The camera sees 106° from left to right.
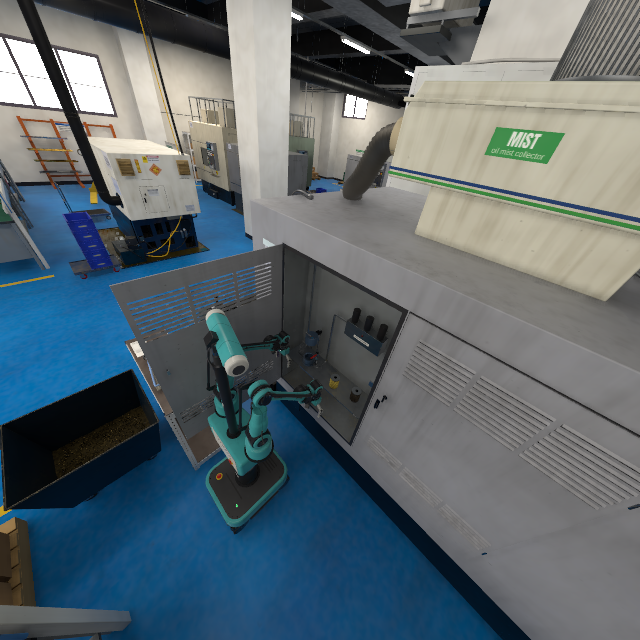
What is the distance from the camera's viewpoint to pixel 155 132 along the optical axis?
351.78 inches

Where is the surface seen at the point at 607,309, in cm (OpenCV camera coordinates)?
(105.7, -3.9, 87.9)

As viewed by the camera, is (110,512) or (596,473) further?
(110,512)

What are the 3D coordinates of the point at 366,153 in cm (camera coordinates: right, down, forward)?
(28.1, -100.5, 144.3)

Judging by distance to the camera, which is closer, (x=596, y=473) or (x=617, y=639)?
(x=596, y=473)

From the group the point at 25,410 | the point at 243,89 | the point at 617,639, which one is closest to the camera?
the point at 617,639

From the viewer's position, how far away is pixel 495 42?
7.336ft

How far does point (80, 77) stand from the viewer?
7.705 meters

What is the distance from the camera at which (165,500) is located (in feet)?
6.394

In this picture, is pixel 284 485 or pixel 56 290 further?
pixel 56 290

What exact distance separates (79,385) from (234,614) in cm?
264.4

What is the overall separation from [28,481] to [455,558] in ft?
9.150

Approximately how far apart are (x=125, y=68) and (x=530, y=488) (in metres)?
13.339

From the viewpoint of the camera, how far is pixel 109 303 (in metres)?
3.745

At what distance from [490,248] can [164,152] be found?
5534mm

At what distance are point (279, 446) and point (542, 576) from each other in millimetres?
1912

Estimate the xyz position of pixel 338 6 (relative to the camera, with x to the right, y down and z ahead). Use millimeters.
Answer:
(395, -6700, 5111)

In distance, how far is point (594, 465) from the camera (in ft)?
2.507

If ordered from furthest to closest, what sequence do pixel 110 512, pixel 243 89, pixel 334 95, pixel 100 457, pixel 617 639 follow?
pixel 334 95 → pixel 243 89 → pixel 110 512 → pixel 100 457 → pixel 617 639

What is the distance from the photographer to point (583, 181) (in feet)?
2.740

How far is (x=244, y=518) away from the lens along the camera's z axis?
5.695 ft

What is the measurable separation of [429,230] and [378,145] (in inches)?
23.18

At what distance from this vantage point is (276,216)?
4.611 feet
